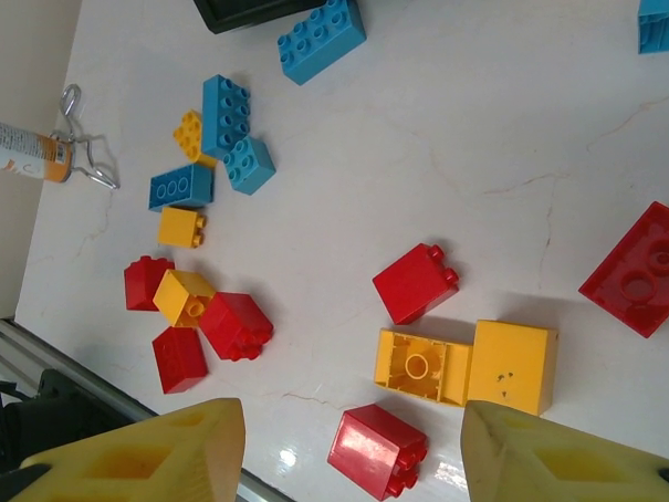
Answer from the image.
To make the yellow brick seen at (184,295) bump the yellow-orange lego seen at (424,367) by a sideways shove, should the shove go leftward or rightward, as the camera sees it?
Rightward
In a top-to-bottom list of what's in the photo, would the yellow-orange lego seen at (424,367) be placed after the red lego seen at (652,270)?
Yes
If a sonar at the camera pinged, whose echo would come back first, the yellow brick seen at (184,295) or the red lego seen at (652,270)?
The red lego
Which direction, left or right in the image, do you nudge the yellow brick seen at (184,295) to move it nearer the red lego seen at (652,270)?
Right
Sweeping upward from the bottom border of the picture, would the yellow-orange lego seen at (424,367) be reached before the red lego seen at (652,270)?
Yes
